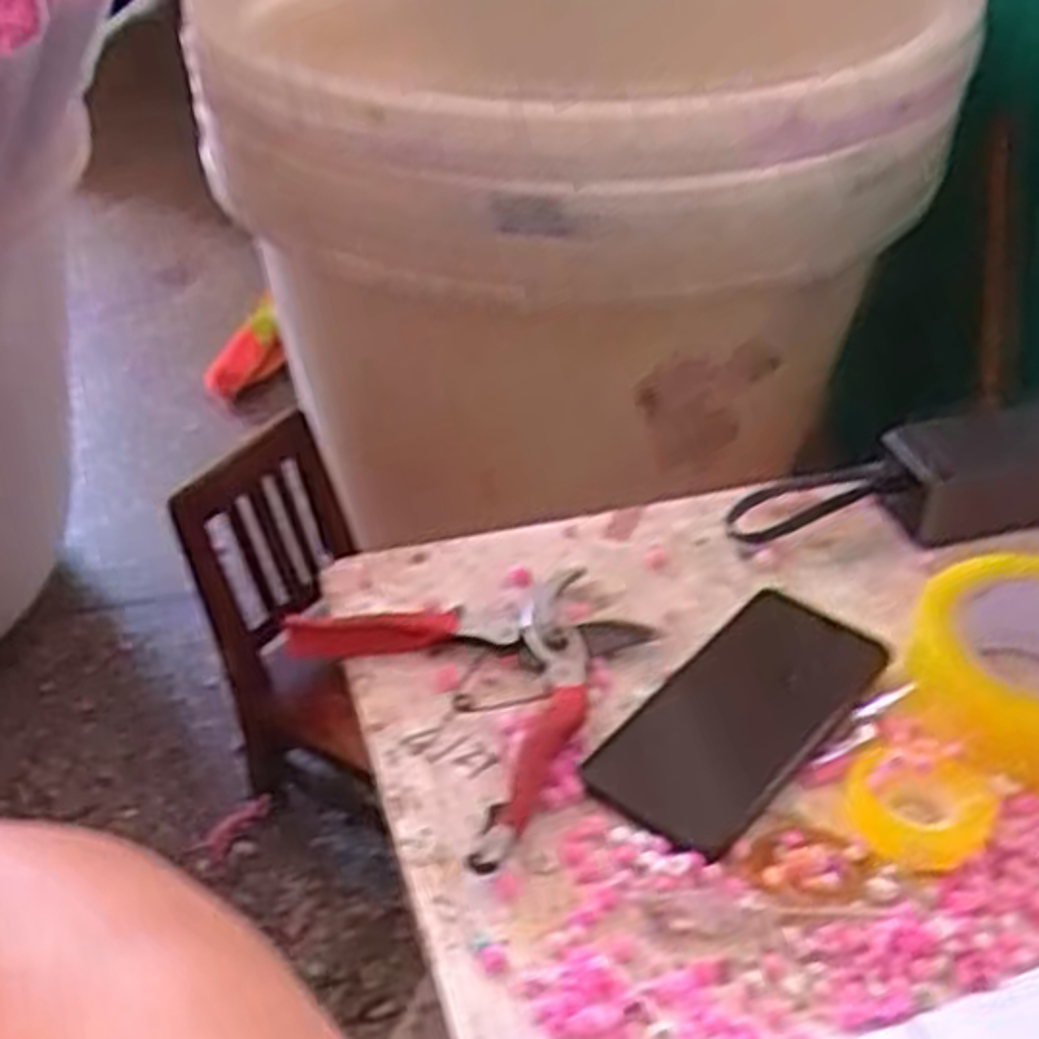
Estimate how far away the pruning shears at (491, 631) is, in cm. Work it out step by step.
Edge pixels: (288, 618), (496, 871)
Actual size parallel to the image plane ≈ 16.1 cm
Apparent size = √((496 - 288)² + (871 - 618)²) = 328 px
Focal length ≈ 1300 px
Depth = focal length · actual size / apparent size = 1300 · 16.1 / 328 = 63.8 cm
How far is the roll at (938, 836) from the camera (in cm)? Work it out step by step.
Edge pixels: (841, 805), (999, 805)
Actual size parallel to the image plane ≈ 6.8 cm
Apparent size = 999 - 841 = 158 px
Depth = focal length · actual size / apparent size = 1300 · 6.8 / 158 = 55.9 cm
